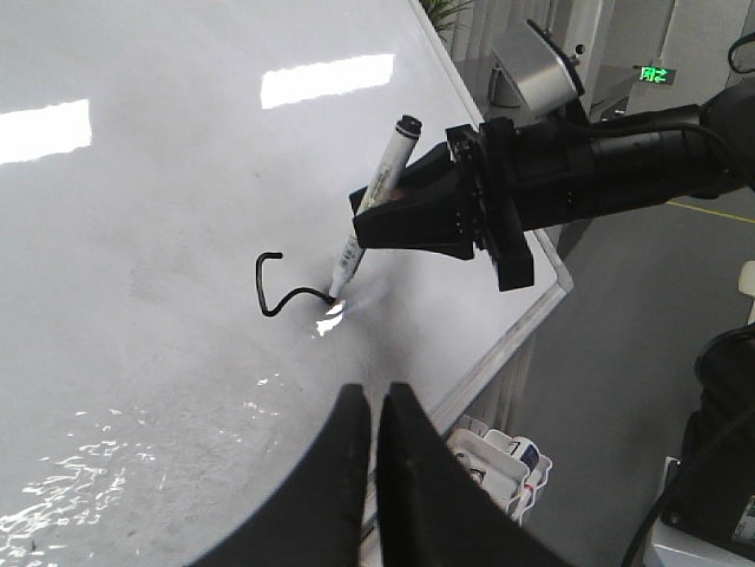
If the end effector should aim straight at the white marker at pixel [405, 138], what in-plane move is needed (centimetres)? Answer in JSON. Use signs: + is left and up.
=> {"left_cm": -1.9, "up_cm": 2.1}
